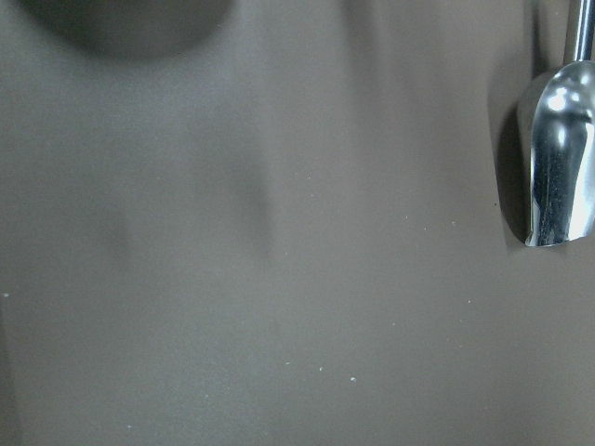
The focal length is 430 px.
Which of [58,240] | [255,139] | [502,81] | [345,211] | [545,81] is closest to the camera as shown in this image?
[58,240]

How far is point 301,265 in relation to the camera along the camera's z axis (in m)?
0.293

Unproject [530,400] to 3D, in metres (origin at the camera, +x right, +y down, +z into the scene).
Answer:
(0.194, 0.150, 0.359)

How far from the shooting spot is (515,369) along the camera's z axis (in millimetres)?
355

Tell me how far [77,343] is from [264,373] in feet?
0.374

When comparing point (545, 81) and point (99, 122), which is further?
point (545, 81)

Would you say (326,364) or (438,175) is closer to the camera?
(326,364)

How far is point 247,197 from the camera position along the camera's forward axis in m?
0.281

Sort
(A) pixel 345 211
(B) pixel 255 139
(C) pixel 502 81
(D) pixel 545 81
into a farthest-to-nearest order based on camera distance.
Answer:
(C) pixel 502 81
(D) pixel 545 81
(A) pixel 345 211
(B) pixel 255 139

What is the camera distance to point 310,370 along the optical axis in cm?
29.2

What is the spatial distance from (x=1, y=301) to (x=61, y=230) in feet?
0.158

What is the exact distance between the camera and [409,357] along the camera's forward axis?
32.0 cm

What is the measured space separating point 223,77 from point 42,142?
0.373 feet

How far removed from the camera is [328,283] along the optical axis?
0.982ft

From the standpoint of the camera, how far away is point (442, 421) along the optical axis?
1.077ft

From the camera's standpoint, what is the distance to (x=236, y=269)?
0.277 meters

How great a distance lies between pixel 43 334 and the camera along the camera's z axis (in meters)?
0.239

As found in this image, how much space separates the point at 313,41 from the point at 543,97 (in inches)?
7.00

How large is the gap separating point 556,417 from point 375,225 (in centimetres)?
24.2

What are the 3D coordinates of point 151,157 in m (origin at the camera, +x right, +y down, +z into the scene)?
(-0.090, -0.039, 0.262)

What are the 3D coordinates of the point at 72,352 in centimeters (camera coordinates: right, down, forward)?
(-12.8, 7.4, 24.3)

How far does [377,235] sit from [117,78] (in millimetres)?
200
